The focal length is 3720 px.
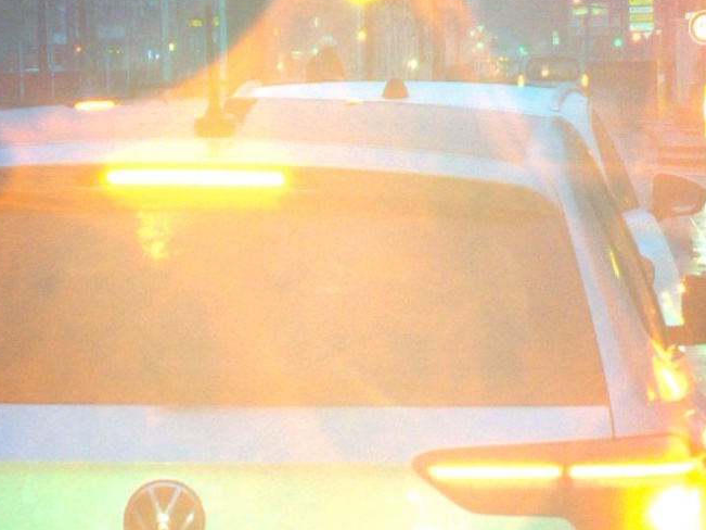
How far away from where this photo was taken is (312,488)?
17.1 ft

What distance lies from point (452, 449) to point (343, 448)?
0.51 ft

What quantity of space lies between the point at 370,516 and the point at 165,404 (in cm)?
33

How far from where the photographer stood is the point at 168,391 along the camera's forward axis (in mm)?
5192

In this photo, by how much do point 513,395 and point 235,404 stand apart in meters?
0.39

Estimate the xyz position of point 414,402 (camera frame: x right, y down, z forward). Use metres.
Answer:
(0.09, 0.19, 5.20)

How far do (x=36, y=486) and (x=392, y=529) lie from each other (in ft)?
1.64

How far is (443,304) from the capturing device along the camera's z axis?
5.24 metres

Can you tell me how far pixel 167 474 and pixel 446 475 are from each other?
39 cm

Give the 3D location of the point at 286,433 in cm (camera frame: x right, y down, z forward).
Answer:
(-9, 24, 524)

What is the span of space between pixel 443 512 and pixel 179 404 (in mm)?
395

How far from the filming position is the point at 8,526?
206 inches

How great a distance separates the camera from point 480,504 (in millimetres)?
5214

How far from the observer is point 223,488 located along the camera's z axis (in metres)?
5.20

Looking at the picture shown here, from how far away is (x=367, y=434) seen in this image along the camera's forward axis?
521cm

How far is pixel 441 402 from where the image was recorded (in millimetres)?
5222

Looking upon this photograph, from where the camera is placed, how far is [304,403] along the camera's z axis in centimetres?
522

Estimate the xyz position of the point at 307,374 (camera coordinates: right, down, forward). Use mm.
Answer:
(-63, 151, 5204)
